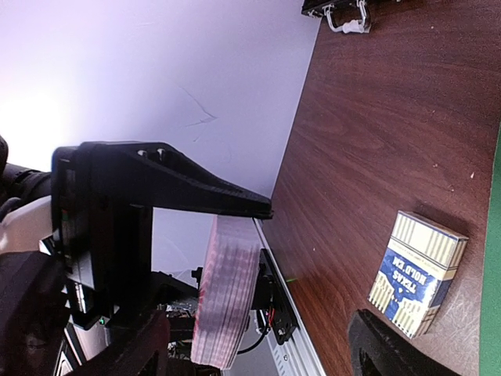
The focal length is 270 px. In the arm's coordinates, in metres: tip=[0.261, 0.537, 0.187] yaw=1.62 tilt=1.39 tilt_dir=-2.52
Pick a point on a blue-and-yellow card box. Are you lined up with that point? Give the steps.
Blue-and-yellow card box: at (423, 254)
Spot straight below the gripper: (258, 328)
Gap right in the image ≈ -0.025 m (measured in the arm's xy plane; from this camera angle, the point appears right of the landing spot)
Gap up in the image ≈ 0.042 m
Image right, in the arm's axes = (cos(yaw), sin(yaw)) = (cos(1.62), sin(1.62)) = (-0.049, 0.999)
Image up, in the arm's axes = (-sin(yaw), cos(yaw)) = (-0.999, -0.049)
Move = gap right * image right + gap up * image up = -0.025 * (-0.049, 0.999) + 0.042 * (-0.999, -0.049) = (-0.041, -0.027) m
Target = tip + move = (0.261, 0.537) + (-0.041, -0.027) = (0.220, 0.510) m
Distance to move = sqrt((-0.041)^2 + (-0.027)^2) = 0.049 m
Lined up (within 0.02 m)? 0.049 >= 0.02, so no
